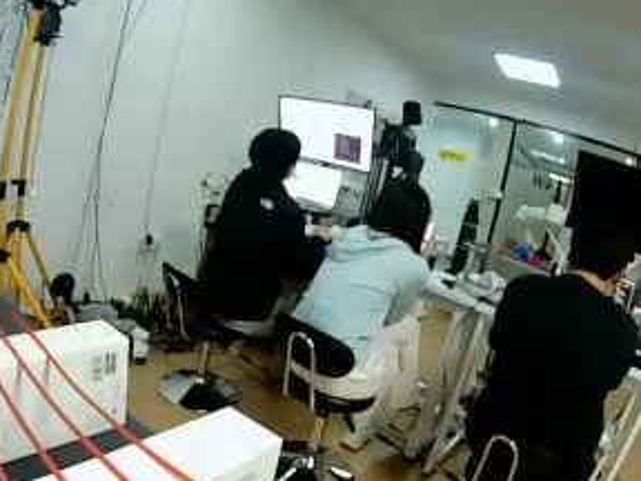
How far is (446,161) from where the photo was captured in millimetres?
6019

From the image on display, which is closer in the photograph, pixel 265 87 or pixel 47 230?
pixel 47 230

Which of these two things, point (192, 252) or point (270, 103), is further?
point (270, 103)

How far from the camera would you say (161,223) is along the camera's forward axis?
306.0 centimetres

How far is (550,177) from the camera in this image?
5244 mm

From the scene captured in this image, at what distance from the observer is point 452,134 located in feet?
19.43

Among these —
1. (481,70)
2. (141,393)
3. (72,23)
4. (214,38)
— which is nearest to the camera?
(141,393)

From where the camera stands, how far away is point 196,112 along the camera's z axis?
3087 millimetres

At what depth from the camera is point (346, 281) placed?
1.40 metres

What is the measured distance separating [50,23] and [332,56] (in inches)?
116.54

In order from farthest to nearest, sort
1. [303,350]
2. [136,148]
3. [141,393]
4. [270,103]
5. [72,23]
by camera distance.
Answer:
1. [270,103]
2. [136,148]
3. [72,23]
4. [141,393]
5. [303,350]

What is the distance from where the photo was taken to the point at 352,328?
1.36 m

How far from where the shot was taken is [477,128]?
5.73 meters

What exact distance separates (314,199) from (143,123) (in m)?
1.19

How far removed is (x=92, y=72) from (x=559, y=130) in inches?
198.84

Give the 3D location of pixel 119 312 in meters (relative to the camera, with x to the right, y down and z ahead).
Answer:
(-1.170, 0.397, 2.534)

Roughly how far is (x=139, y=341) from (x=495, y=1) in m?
3.31

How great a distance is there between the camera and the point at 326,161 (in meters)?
2.60

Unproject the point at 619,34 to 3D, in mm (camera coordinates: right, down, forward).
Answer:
(2148, -1570, 2639)

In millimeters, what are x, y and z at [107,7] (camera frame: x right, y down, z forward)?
(-1178, -1427, 2322)

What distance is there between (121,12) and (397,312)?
2.33 meters

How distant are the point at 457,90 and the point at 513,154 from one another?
113.3cm

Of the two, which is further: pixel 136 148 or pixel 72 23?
pixel 136 148
